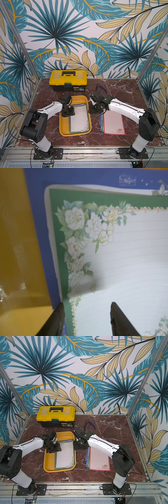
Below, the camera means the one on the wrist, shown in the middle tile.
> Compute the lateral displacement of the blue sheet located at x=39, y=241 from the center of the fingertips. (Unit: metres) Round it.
0.04m to the left
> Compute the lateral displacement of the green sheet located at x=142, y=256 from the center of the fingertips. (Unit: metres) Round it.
0.06m to the right
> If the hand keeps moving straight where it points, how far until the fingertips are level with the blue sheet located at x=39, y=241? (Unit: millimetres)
Around 5mm
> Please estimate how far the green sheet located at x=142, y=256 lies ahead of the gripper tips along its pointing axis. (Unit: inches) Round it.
Around 1in
